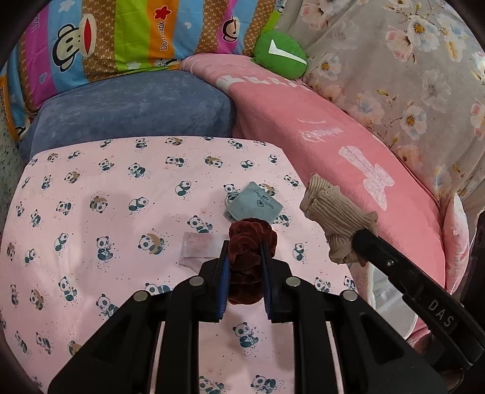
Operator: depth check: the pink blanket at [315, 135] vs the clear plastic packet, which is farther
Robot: the pink blanket
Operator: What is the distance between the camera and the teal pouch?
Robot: ~13 inches
